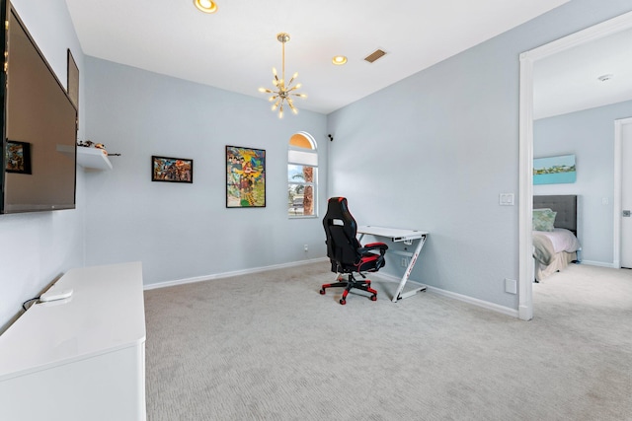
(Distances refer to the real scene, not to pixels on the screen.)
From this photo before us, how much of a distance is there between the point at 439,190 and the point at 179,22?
337 centimetres

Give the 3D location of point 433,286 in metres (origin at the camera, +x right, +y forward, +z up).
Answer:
(1.51, 3.45, -0.98)

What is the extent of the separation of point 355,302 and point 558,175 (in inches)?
199

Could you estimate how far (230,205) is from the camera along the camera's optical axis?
13.7 feet

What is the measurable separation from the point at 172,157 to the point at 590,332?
16.1 feet

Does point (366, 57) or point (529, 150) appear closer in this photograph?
point (529, 150)

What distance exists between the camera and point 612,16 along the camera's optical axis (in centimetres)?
211

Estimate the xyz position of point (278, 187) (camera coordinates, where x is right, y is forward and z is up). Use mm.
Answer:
(-650, 4691, 398)

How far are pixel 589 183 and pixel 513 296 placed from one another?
3.97m

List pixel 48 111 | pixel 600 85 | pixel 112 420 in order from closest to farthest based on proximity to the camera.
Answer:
pixel 112 420 < pixel 48 111 < pixel 600 85

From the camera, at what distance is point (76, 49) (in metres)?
2.76

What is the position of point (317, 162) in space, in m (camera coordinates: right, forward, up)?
(0.03, 5.23, 0.95)

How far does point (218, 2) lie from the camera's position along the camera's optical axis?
2.32m

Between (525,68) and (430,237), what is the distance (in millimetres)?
2020

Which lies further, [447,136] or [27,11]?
[447,136]

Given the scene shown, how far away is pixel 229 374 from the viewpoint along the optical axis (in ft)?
5.91

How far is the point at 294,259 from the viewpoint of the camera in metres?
4.88

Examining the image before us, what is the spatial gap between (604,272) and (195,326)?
6033 mm

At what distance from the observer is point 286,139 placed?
475 centimetres

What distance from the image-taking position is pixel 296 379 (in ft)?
5.74

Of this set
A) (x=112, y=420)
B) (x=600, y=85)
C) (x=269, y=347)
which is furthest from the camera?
(x=600, y=85)

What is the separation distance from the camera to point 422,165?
358 cm

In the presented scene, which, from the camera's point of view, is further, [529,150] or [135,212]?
[135,212]
